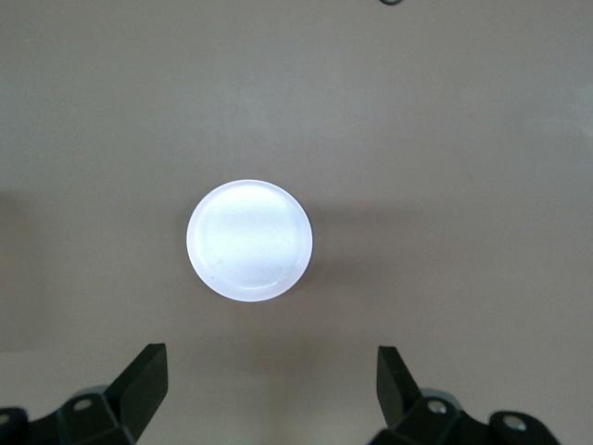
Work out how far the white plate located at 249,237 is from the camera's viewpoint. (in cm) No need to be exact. 54 centimeters.
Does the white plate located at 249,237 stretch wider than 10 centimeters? yep
